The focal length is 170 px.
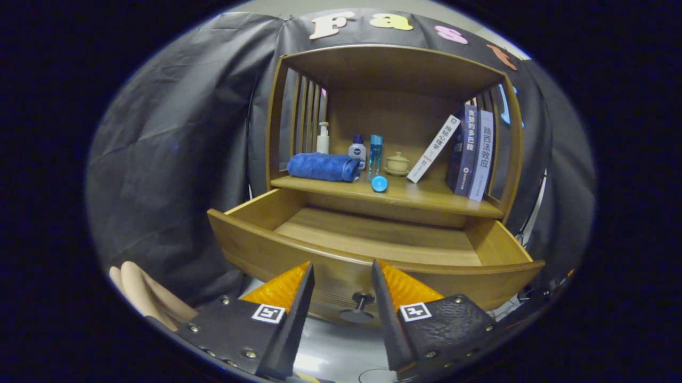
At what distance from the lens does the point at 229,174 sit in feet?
2.12

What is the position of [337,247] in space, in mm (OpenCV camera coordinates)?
(-18, 126, 377)

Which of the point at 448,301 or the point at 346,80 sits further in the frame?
the point at 346,80

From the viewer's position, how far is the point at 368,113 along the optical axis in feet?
1.98

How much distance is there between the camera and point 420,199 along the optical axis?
0.34 m

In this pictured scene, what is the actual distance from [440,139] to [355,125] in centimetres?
35.4

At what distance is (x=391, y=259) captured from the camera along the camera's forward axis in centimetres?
33.8

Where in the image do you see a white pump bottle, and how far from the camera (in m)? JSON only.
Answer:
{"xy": [323, 138], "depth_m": 0.582}

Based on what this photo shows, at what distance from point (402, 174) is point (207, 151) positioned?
2.437 feet

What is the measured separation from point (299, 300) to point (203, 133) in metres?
0.74

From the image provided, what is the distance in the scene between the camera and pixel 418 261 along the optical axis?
32.6cm

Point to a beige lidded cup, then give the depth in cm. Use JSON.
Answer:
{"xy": [397, 164], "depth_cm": 53.7}

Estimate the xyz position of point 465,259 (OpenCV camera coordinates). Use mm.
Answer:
(284, 163, 312)

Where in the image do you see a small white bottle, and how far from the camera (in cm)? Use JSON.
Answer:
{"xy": [357, 150], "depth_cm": 59.9}

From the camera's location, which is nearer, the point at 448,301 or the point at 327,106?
the point at 448,301

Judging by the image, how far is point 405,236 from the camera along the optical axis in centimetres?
41.8

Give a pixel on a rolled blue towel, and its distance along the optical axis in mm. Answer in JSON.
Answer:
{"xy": [323, 166], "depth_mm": 411}

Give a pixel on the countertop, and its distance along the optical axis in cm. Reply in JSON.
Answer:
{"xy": [426, 200], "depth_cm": 33.8}

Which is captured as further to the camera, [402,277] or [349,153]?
[349,153]

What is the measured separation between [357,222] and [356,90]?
0.59m

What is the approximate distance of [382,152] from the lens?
64.5 cm

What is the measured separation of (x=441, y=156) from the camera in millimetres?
559

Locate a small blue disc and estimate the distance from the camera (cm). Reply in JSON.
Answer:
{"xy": [379, 183], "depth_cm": 35.2}
